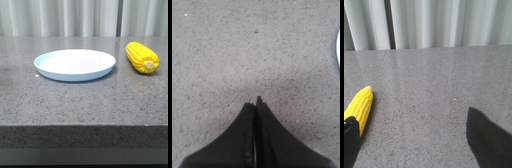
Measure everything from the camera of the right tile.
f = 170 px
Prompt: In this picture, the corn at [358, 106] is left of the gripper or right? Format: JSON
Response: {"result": "left"}

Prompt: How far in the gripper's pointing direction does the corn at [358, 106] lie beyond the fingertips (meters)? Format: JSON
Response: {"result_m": 0.231}

